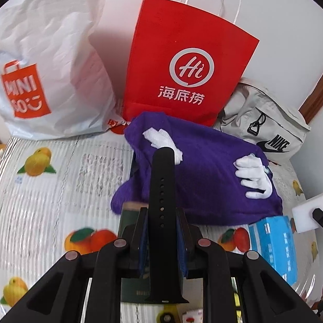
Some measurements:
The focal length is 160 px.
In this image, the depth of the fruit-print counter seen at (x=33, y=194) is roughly 20 cm.
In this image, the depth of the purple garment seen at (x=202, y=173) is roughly 31 cm.
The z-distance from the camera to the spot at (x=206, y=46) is 22 cm.
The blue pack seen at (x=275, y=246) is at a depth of 20 cm.
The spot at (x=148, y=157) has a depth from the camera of 29 cm.
